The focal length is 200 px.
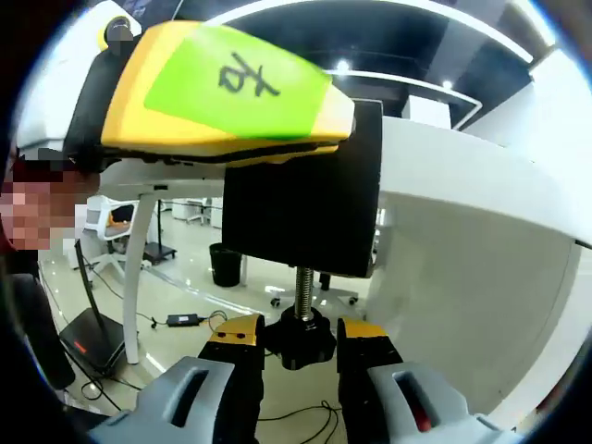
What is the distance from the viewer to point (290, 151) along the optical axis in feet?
0.150

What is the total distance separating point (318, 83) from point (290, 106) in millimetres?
10

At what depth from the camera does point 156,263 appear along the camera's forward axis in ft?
4.637

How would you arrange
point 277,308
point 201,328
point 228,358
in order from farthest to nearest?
point 277,308 → point 201,328 → point 228,358

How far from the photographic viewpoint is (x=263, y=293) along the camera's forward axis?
4.346 ft

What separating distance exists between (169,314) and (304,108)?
1201mm

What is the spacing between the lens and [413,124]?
47 mm

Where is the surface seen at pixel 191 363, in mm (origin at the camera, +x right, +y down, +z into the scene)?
(-42, 52, 50)

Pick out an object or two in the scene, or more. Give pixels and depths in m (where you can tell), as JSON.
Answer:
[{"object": "black clamp fixture", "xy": [301, 217], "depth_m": 0.055}, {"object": "white desk", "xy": [462, 268]}, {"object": "black round knob", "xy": [305, 338], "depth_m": 0.083}]

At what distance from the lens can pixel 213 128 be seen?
38 millimetres

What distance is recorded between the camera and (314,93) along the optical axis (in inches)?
1.58

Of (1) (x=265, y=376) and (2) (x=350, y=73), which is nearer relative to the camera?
(1) (x=265, y=376)

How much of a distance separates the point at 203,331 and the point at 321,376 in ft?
2.038

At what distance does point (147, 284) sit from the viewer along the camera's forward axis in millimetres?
1052

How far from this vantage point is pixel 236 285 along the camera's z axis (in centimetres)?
139.4

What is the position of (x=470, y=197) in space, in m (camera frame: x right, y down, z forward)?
(0.051, -0.008, 0.044)

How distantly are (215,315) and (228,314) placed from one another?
0.263 ft

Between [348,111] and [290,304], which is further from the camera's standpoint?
[290,304]
